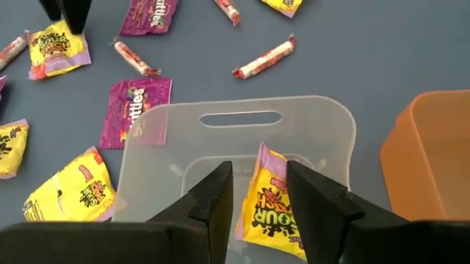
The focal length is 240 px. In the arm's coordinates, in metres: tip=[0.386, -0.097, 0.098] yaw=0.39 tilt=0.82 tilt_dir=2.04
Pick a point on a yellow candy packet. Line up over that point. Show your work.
Yellow candy packet: pixel (13, 130)
Where the gripper would land: (259, 205)
Offset right in the image ≈ -0.257 m
Offset up in the image ≈ 0.085 m
Image right, in the arm's axes = (cos(yaw), sin(yaw)) = (cos(0.39), sin(0.39)) = (0.925, 0.380)
Image up, in the arm's axes = (-sin(yaw), cos(yaw)) = (-0.380, 0.925)
Move = offset right · image right + offset up · image up = -0.257 · (0.925, 0.380) + 0.085 · (-0.380, 0.925) = (-0.270, -0.019) m
Target = tip + move = (0.386, -0.097) + (-0.270, -0.019) = (0.116, -0.116) m
Length of the move = √((-0.270)² + (-0.019)²) = 0.271 m
Already lined up (within 0.02 m)? 0.271 ≥ 0.02, so no
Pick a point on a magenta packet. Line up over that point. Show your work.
Magenta packet: pixel (147, 19)
Where the gripper would land: (259, 205)
Offset right in the image ≈ -0.133 m
Offset up in the image ≈ 0.237 m
Image right, in the arm's axes = (cos(yaw), sin(yaw)) = (cos(0.39), sin(0.39)) = (0.925, 0.380)
Image up, in the arm's axes = (-sin(yaw), cos(yaw)) = (-0.380, 0.925)
Move = offset right · image right + offset up · image up = -0.133 · (0.925, 0.380) + 0.237 · (-0.380, 0.925) = (-0.213, 0.169) m
Target = tip + move = (0.386, -0.097) + (-0.213, 0.169) = (0.173, 0.072) m
Length of the move = √((-0.213)² + 0.169²) = 0.272 m
Already lined up (within 0.02 m)? 0.272 ≥ 0.02, so no
